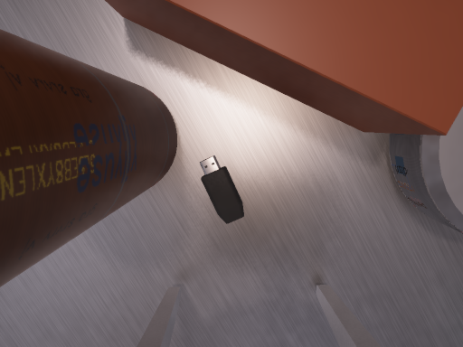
Would the tool's pointing direction hit within 3 centimeters of the surface at (141,260)? (Y/N)
N
Would the tool's pointing direction hit within 2 centimeters of the surface at (177,316)? (Y/N)
N
Estimate the vertical offset, in the gripper's own frame, from the end-effector axis to the can located at (70,149). In cm, please.
7.9 centimeters up.
Which is nearer the gripper: the plug located at (222,191), or the surface at (23,1)?
It's the plug located at (222,191) that's closer.
How far should the end effector advance along its axis to be level with the surface at (177,316) (cm)?
0.7 centimeters from the fingertips.
How much farther forward along the approach axis is the surface at (141,260) than the fingertips (cm)?
Still 0.8 centimeters.
The can located at (70,149) — depth (cm)?
Maybe 5.6 centimeters.
